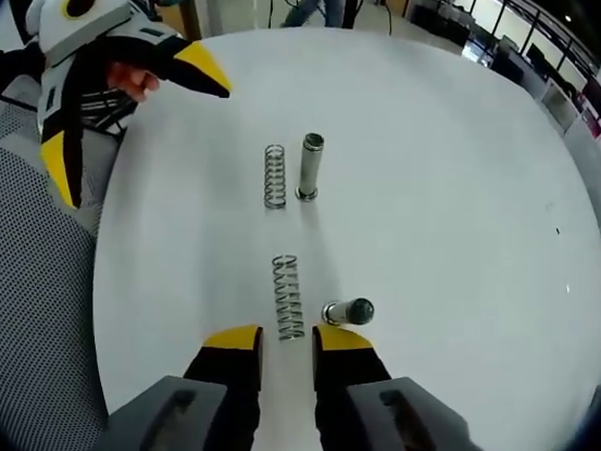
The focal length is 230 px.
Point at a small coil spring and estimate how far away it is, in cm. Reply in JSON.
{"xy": [286, 280], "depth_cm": 14.6}
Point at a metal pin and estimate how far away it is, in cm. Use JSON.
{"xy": [312, 147], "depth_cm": 11.7}
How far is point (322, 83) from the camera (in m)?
0.233
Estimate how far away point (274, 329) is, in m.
0.134
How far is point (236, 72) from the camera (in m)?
0.251
